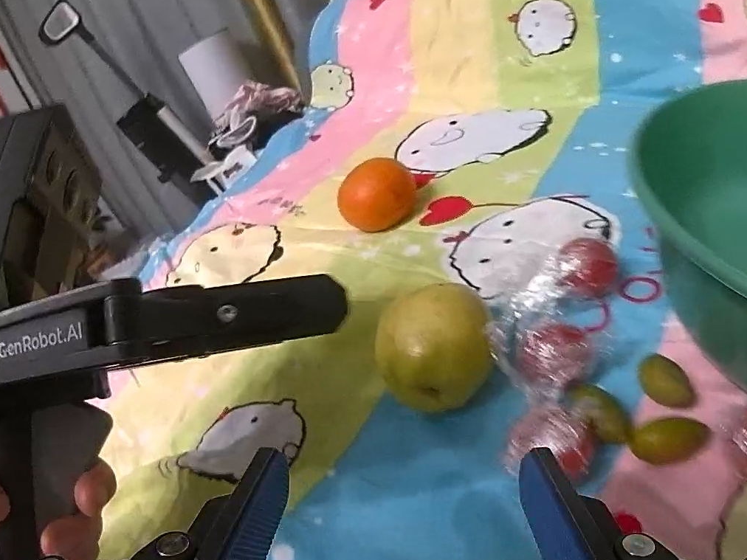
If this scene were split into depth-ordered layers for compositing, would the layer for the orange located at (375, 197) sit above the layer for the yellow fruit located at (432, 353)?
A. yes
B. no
B
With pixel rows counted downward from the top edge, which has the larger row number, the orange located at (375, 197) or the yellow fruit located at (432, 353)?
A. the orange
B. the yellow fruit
B
